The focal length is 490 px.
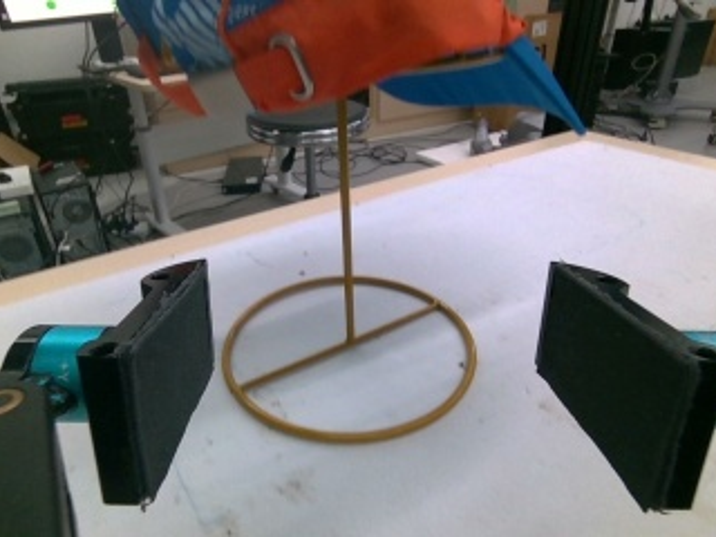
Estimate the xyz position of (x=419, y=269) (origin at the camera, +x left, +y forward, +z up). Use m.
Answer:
(-0.049, 0.401, -0.001)

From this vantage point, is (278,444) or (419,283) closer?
(278,444)

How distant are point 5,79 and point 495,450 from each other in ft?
9.776

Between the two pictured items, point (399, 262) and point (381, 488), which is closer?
point (381, 488)

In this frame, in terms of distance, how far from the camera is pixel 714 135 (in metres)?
2.831

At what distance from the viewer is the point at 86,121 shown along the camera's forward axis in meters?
2.355

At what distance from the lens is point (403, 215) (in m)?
0.490

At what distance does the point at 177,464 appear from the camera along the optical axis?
0.784ft

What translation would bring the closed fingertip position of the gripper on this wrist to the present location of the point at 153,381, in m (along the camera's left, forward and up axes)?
(0.034, -0.040, -0.010)

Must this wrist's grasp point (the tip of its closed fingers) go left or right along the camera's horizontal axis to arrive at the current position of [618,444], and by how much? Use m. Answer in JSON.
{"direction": "right", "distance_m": 0.040}

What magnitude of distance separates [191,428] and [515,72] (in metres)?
0.234

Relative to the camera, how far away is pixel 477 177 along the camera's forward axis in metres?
0.581

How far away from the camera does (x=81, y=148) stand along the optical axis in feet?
7.878

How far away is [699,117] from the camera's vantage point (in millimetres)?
3265

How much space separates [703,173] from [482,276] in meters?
0.381

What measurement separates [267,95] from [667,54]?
3925 millimetres

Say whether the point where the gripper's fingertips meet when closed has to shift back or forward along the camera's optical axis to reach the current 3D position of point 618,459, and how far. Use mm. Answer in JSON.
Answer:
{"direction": "back", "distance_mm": 33}

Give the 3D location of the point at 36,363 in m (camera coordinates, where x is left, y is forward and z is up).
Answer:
(0.051, 0.073, -0.015)

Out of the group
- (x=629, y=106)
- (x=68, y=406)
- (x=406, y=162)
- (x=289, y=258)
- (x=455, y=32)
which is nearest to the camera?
(x=68, y=406)

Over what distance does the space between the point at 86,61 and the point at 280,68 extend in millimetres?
1612

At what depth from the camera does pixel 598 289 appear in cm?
8.9

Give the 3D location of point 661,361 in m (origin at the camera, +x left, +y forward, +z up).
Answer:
(-0.043, 0.072, -0.013)

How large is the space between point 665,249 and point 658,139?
9.655 feet

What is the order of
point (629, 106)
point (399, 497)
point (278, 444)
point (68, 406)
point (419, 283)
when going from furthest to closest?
point (629, 106)
point (419, 283)
point (278, 444)
point (399, 497)
point (68, 406)

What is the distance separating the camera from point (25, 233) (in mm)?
1243

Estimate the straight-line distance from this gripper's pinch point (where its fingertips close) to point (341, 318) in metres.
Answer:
0.232

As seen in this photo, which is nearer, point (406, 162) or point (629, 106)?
point (406, 162)
